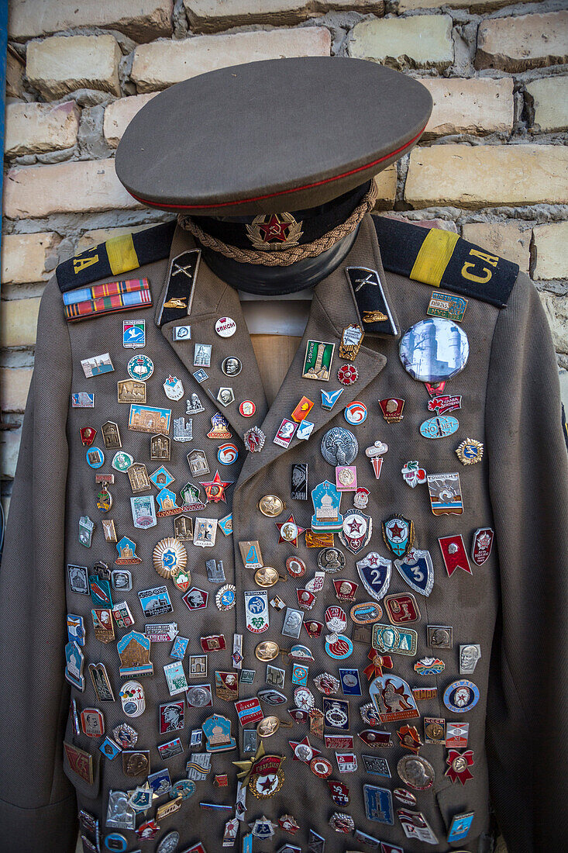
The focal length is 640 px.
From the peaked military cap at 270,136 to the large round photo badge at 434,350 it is 24.3cm.
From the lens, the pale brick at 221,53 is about 76.2cm away.
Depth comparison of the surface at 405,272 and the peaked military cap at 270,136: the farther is the surface at 405,272.
